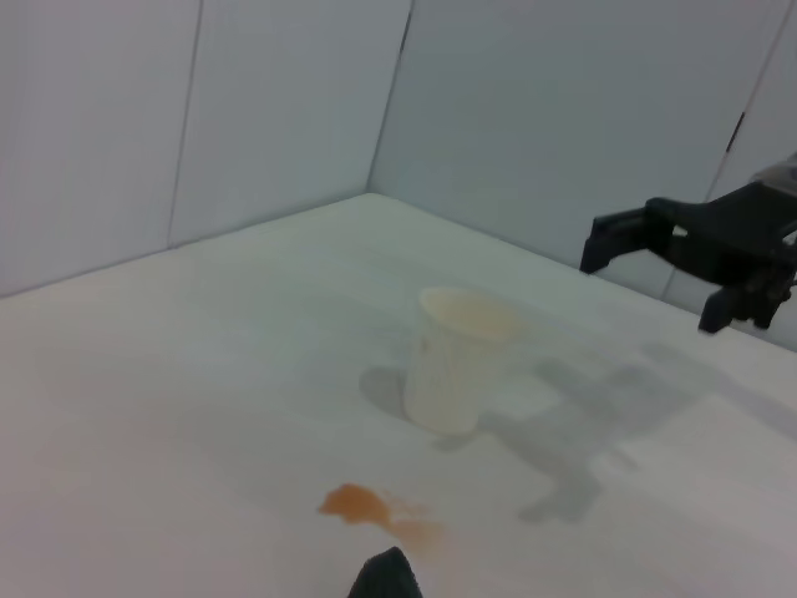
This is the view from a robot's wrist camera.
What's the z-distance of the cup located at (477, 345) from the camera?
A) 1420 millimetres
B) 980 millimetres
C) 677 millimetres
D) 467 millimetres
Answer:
D)
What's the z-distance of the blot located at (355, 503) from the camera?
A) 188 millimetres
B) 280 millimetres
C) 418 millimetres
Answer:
C)
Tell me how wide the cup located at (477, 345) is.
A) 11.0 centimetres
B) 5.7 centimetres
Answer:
B)
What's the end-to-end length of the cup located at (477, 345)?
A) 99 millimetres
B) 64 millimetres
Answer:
A)
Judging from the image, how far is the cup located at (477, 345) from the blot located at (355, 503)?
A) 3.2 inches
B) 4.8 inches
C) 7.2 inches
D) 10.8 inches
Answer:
B)
